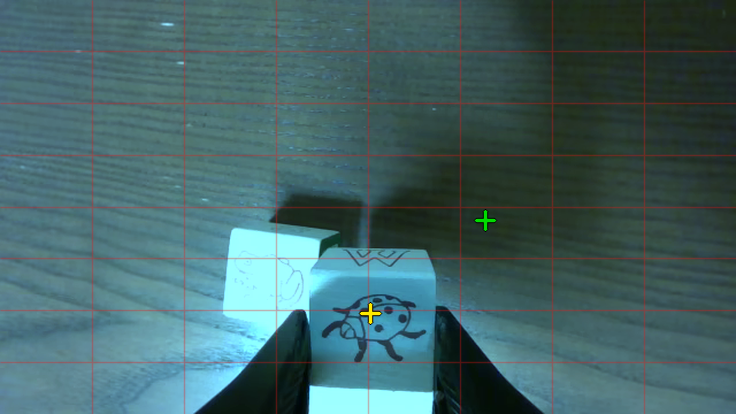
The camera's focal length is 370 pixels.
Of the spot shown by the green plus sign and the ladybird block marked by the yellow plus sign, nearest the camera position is the ladybird block marked by the yellow plus sign.
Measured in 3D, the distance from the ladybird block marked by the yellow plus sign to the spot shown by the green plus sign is 7 cm.
